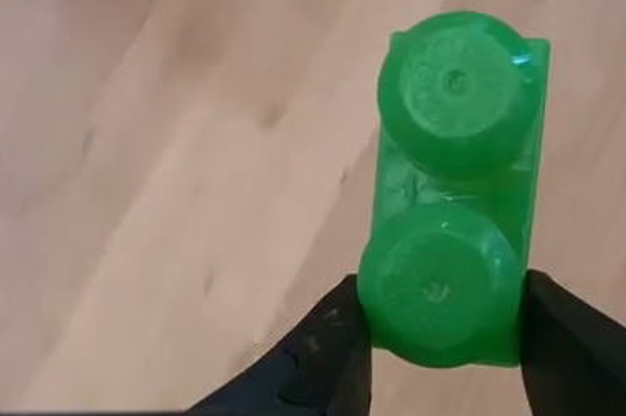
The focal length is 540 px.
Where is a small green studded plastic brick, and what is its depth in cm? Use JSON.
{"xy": [461, 75], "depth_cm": 9.1}
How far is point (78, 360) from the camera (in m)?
0.268
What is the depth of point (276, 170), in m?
0.276
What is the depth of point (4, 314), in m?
0.273
